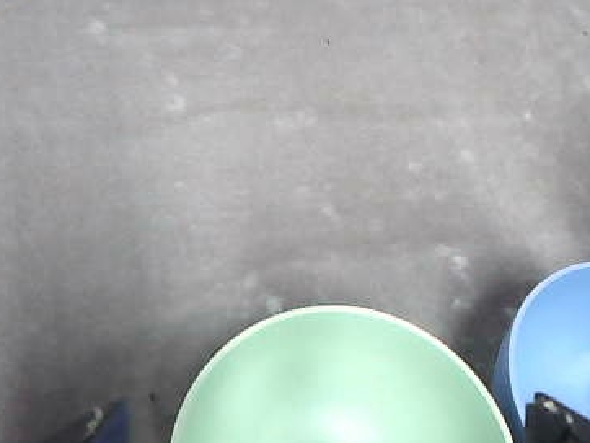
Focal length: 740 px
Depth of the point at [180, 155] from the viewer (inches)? 18.6 in
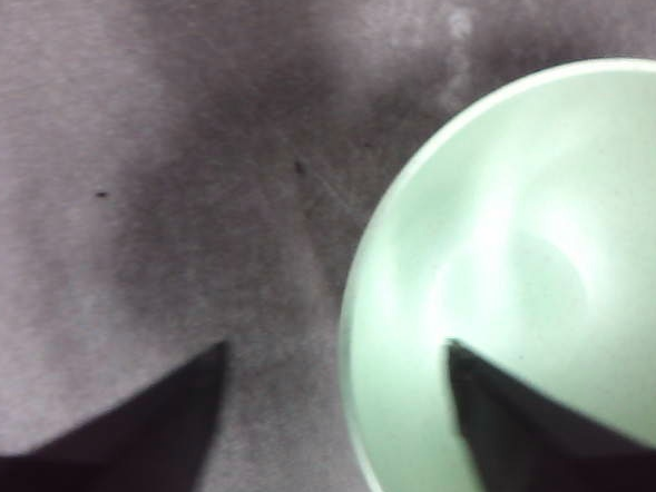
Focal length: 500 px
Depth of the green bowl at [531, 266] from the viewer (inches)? 7.8 in
